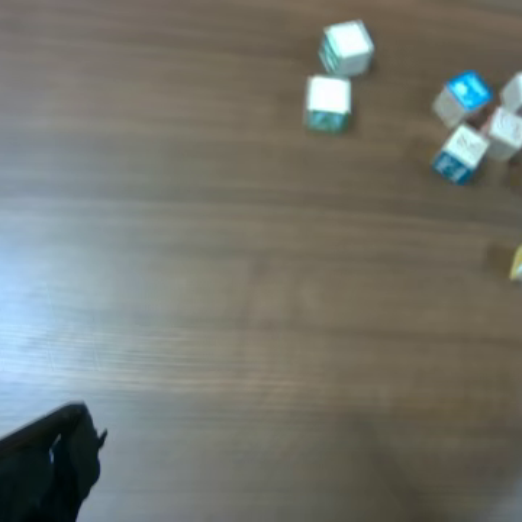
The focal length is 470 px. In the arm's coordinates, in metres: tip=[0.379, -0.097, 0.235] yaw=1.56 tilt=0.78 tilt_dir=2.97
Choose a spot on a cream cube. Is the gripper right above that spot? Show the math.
Cream cube: pixel (345, 51)
Spot straight below the gripper: (266, 416)
Error right in the image: about 0.050 m
Error up in the image: about 0.291 m
Image right, in the arm's axes = (cos(yaw), sin(yaw)) = (cos(1.56), sin(1.56)) = (0.011, 1.000)
Image up, in the arm's axes = (-sin(yaw), cos(yaw)) = (-1.000, 0.011)
Move = error right * image right + error up * image up = 0.050 * (0.011, 1.000) + 0.291 * (-1.000, 0.011) = (-0.290, 0.053) m
New position = tip + move = (0.379, -0.097) + (-0.290, 0.053) = (0.089, -0.044) m
Distance to move = sqrt((-0.290)^2 + 0.053^2) = 0.295 m
Lined up (within 0.02 m)? 0.295 >= 0.02, so no
